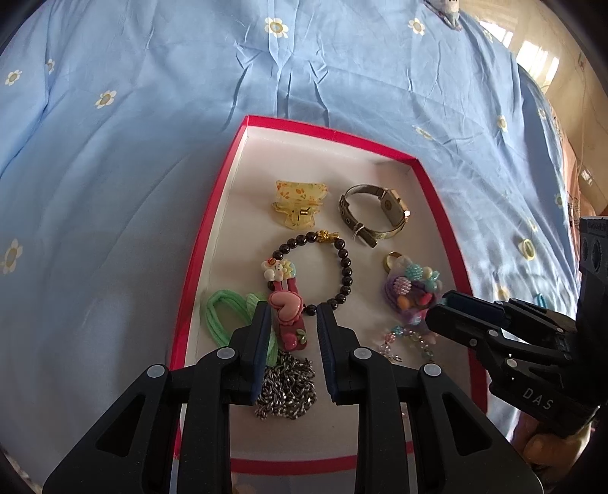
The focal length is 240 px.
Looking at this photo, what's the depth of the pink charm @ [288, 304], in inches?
It's 5.2 inches away.
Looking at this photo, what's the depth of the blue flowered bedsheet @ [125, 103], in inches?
It's 9.9 inches away.
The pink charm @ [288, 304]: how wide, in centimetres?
Something like 1.6 centimetres.
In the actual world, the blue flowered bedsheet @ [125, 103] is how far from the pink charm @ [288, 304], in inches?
Best guess: 15.8 inches.
